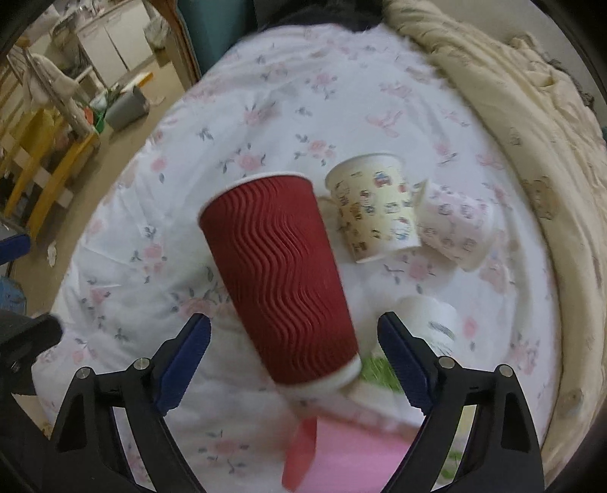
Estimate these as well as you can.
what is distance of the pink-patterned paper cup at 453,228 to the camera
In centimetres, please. 15 centimeters
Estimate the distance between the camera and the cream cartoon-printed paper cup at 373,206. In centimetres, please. 15 centimeters
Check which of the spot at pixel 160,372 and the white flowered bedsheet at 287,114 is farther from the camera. the white flowered bedsheet at 287,114
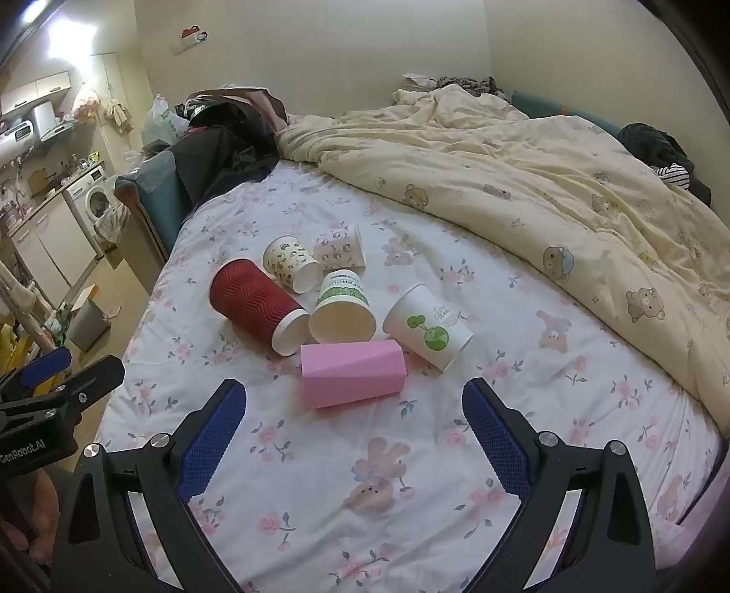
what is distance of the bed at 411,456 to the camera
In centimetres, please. 23 centimeters
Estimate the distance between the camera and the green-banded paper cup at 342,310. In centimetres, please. 29 centimeters
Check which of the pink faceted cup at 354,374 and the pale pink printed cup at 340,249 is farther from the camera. the pale pink printed cup
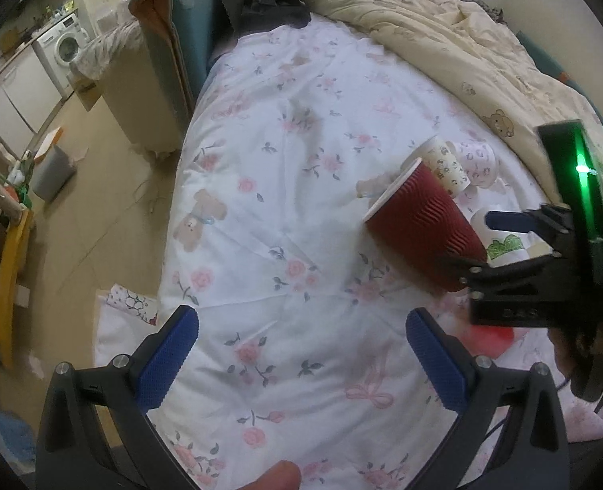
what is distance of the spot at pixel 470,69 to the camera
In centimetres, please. 31 centimeters
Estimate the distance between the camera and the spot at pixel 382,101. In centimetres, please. 33 centimeters
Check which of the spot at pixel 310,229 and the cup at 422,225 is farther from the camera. the spot at pixel 310,229
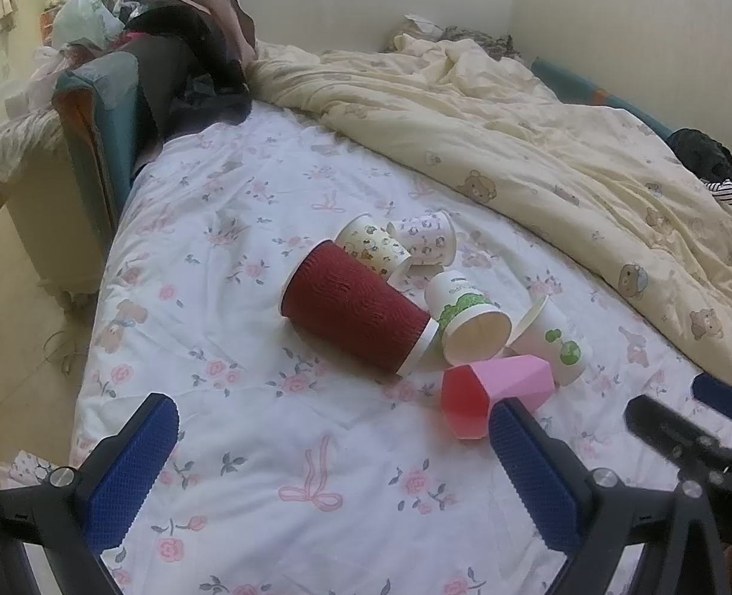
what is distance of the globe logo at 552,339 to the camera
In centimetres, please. 33 centimeters
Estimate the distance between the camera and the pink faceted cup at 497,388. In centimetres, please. 27 centimeters
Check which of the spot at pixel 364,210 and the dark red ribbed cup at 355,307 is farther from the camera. the spot at pixel 364,210
